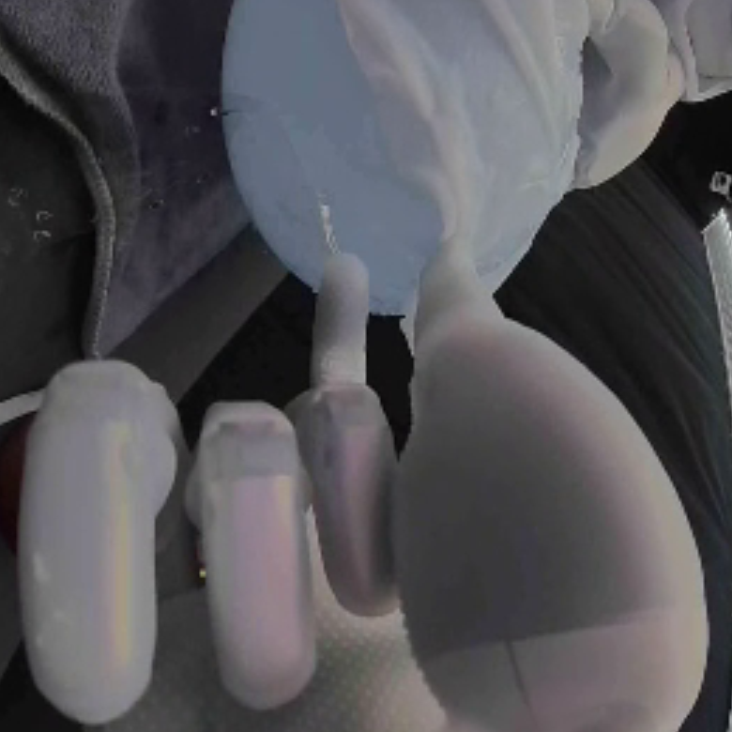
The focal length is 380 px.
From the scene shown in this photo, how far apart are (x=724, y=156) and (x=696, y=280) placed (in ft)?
2.74

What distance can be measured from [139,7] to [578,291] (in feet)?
4.37

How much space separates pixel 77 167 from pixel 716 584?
66.47 inches

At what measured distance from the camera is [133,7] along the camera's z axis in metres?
0.10

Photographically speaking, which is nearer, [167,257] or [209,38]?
[209,38]

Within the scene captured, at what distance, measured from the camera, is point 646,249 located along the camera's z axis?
1474 mm

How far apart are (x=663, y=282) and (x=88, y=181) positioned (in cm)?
199.7

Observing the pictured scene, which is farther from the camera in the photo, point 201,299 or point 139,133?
point 201,299

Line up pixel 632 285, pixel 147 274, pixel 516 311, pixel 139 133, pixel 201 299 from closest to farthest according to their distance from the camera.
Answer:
pixel 139 133, pixel 147 274, pixel 201 299, pixel 516 311, pixel 632 285

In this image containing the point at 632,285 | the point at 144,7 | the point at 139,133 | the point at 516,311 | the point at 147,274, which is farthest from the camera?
the point at 632,285

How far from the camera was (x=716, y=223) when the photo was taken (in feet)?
5.94

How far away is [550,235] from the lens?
121.6cm

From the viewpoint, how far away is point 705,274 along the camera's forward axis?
1.69 m

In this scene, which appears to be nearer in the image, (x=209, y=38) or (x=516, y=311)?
(x=209, y=38)

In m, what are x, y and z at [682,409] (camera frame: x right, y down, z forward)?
(1.216, 0.136, 1.139)

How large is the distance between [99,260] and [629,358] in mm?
1431

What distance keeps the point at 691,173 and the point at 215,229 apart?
2892mm

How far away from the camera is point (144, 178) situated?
16.5 cm

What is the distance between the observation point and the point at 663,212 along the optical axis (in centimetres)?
174.0

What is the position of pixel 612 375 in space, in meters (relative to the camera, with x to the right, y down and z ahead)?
(0.791, 0.025, 1.061)

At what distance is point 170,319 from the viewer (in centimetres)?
25.5

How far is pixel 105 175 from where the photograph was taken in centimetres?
12.7

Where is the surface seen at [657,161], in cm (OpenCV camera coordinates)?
(191.3, -110.9, 191.4)
